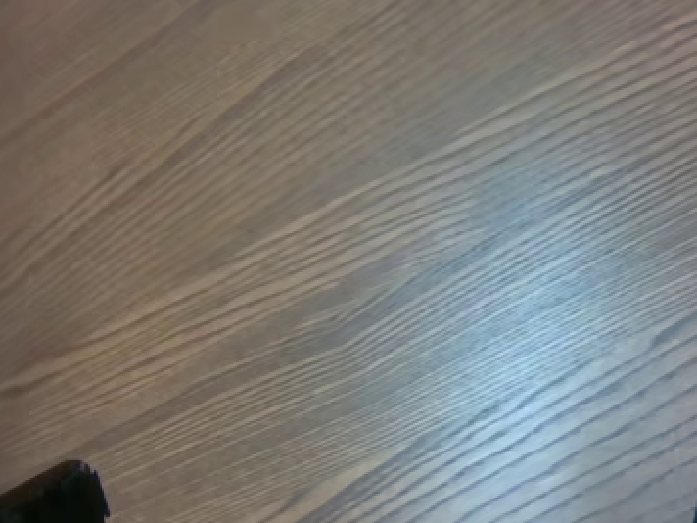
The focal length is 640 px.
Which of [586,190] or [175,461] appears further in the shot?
[175,461]

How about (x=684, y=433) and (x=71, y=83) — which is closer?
(x=684, y=433)

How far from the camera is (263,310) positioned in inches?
16.88

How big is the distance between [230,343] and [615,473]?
0.825ft

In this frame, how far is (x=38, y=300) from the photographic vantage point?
1.676 feet

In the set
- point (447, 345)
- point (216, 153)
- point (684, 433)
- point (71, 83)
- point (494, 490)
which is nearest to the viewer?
point (684, 433)

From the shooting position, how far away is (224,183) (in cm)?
46.9

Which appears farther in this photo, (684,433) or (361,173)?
(361,173)

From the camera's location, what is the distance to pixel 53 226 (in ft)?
1.720

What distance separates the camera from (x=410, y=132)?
0.419 metres

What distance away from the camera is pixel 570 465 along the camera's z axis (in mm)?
331

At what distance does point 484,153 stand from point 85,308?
314mm

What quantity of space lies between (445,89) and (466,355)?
0.176 meters

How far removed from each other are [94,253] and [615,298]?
1.234 feet

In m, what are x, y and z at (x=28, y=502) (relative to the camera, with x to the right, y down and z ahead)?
(-0.039, 0.030, 0.081)

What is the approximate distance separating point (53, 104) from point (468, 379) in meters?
0.426

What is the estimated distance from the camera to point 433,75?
0.423 metres

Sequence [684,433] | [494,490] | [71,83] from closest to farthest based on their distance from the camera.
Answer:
[684,433], [494,490], [71,83]

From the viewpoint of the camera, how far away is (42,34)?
0.589 meters

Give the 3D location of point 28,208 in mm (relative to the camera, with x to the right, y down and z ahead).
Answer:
(-260, -43, 541)

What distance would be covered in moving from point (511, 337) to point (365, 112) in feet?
0.606

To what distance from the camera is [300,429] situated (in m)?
0.397

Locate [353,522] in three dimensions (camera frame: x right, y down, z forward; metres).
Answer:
(0.004, 0.152, 0.370)
